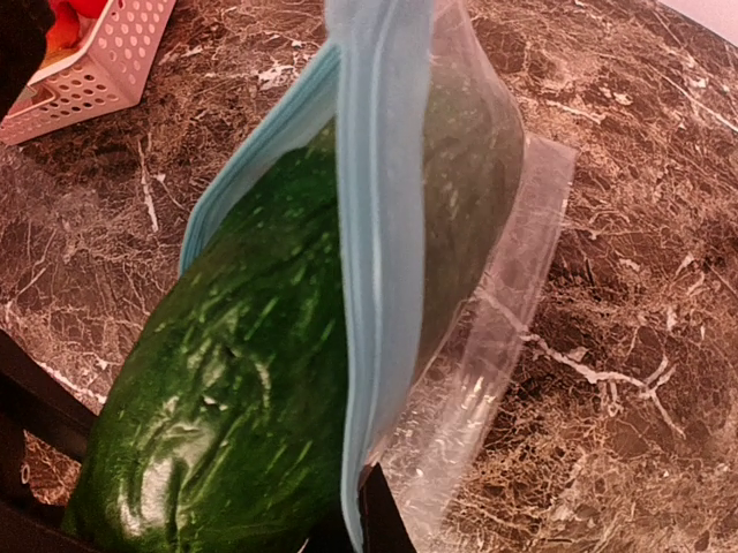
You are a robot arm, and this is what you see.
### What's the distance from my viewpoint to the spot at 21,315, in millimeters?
250mm

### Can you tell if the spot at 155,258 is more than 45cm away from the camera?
no

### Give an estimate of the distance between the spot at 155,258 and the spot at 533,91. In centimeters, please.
28.5cm

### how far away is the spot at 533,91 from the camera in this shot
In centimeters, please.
23.8cm

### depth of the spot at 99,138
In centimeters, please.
27.5cm

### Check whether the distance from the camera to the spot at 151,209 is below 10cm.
no

